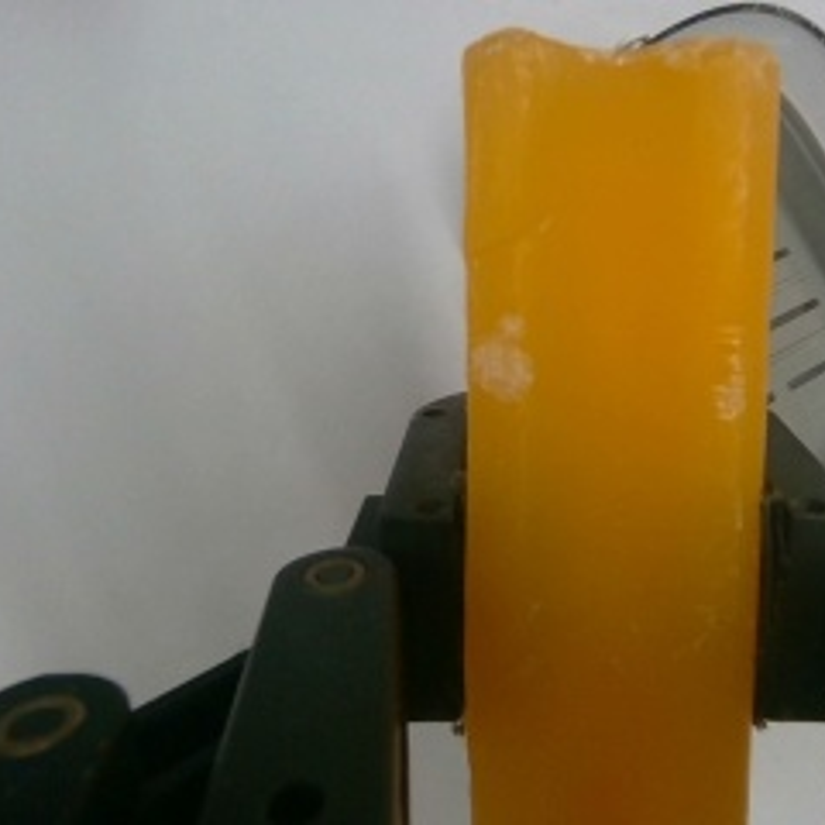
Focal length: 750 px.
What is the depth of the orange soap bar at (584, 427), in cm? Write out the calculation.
True size ≈ 3.0 cm
Edges: (469, 427), (764, 427)
Size in the image = 764 − 469 = 295 px
Distance from the camera = focal length × true size / size in the image = 750 × 3.0 / 295 = 7.6 cm
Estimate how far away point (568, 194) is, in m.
0.072
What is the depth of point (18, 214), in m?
0.213
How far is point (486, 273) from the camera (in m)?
0.074
